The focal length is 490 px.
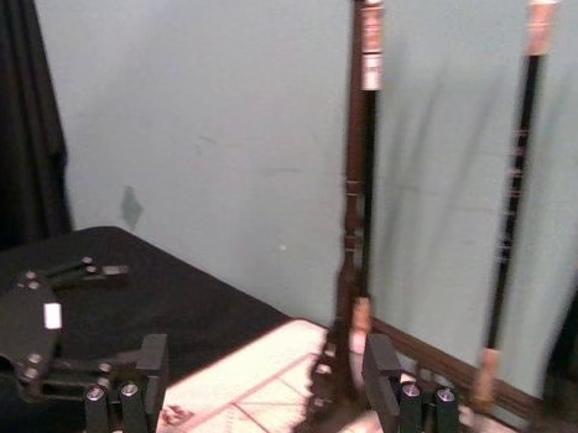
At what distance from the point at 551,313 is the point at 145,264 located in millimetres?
484

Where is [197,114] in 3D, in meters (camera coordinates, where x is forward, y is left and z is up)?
(0.578, 0.111, 0.124)

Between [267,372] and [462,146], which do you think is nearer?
[462,146]

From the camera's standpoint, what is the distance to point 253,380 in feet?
1.468

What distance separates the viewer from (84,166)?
806mm

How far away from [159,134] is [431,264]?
1.293ft

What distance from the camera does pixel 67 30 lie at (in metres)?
0.724

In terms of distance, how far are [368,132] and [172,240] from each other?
46.3cm

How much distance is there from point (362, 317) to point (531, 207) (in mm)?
145

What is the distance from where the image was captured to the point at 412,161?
0.410m

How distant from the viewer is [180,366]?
0.463m

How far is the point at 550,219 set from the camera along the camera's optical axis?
353mm

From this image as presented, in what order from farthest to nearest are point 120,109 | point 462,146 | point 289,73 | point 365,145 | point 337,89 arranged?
point 120,109
point 289,73
point 337,89
point 462,146
point 365,145

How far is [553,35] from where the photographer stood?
32.1cm

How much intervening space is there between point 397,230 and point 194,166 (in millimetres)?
283

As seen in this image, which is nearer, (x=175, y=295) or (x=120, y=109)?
(x=175, y=295)

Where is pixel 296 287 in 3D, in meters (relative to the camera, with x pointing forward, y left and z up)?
(0.548, -0.007, -0.079)

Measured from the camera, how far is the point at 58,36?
0.749 metres

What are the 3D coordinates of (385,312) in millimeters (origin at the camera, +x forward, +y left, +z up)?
(475, -90, -90)

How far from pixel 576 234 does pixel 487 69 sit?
0.416 feet

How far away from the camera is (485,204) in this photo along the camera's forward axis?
0.381m

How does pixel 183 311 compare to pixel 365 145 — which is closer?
pixel 365 145

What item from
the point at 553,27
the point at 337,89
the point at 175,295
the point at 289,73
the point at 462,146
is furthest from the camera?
the point at 175,295
